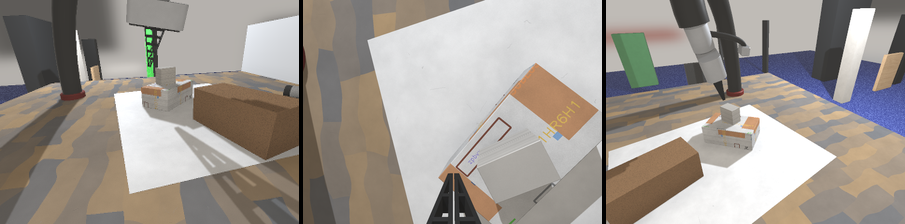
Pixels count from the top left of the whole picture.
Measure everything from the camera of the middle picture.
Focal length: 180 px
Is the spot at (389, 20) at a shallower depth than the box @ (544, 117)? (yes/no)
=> no
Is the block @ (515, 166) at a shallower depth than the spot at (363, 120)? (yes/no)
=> yes
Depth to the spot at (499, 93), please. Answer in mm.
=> about 236 millimetres
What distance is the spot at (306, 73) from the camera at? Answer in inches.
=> about 11.4 inches
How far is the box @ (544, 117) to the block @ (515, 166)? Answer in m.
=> about 0.065 metres
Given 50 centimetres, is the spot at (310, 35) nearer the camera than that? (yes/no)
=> yes
